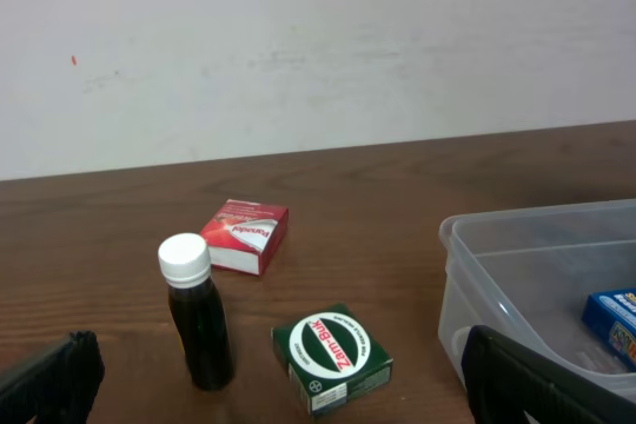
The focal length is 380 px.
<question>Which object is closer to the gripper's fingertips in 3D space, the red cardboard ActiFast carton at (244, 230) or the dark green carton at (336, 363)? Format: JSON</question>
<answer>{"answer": "dark green carton"}</answer>
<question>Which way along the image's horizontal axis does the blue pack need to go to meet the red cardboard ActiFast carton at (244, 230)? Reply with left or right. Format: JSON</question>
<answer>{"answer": "left"}</answer>
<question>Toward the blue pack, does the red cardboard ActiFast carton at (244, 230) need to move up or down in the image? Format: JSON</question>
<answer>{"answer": "down"}</answer>
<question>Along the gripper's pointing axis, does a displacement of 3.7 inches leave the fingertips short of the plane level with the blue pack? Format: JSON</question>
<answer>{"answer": true}</answer>
